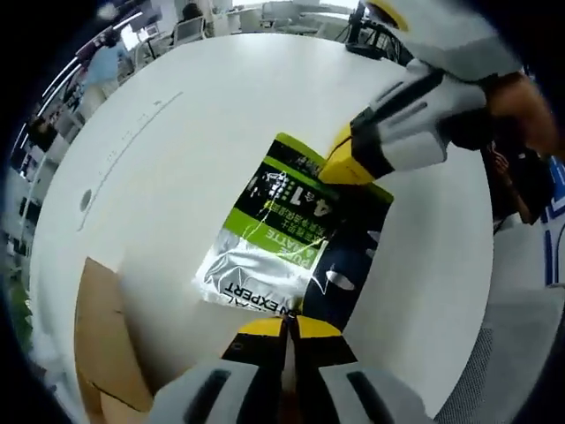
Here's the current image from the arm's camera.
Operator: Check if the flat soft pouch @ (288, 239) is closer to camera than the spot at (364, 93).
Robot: yes
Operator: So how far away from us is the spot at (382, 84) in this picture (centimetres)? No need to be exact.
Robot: approximately 23 centimetres
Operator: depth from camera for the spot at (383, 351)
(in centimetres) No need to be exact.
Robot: approximately 12 centimetres
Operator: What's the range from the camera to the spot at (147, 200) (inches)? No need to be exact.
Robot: approximately 6 inches
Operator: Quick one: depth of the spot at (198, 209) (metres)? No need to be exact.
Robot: approximately 0.15 metres
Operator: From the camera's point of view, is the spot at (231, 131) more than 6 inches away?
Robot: yes
